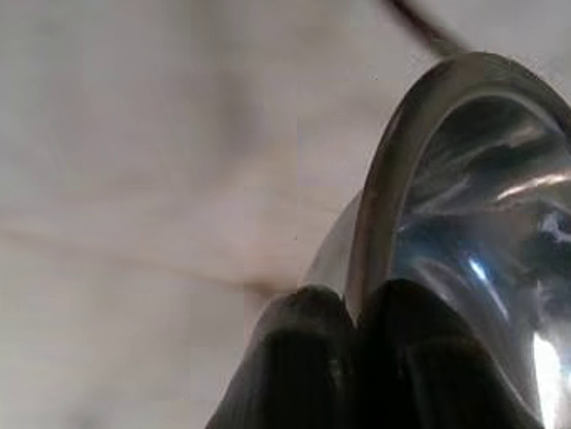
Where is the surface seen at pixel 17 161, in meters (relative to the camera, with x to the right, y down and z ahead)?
(-0.296, -0.057, 0.757)

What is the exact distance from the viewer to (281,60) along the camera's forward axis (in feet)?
2.495

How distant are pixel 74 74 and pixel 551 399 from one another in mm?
690

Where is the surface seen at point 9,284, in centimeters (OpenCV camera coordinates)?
(-29.6, 7.7, 72.6)

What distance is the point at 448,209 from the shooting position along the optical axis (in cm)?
18.0

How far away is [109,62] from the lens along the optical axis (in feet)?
2.539

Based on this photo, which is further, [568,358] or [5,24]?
[5,24]

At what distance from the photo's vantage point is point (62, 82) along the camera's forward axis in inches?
30.40

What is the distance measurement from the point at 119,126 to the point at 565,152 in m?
0.634

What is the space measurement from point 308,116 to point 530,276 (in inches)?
22.17

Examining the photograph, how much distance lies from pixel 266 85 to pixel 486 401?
2.329ft

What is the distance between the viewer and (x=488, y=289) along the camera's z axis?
0.631ft

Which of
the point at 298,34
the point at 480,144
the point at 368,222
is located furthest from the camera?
the point at 298,34

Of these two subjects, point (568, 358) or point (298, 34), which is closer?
point (568, 358)

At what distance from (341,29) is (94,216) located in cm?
34.0

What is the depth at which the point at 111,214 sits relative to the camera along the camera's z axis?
73.7cm

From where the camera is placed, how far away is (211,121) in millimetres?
752

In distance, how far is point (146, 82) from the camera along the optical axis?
76.7 centimetres

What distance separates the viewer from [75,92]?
769 millimetres

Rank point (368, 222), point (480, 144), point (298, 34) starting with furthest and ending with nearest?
point (298, 34) > point (480, 144) > point (368, 222)

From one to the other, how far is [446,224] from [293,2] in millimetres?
639

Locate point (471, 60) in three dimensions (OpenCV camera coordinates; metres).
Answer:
(0.040, -0.033, 0.147)

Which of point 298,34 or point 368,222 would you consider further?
point 298,34
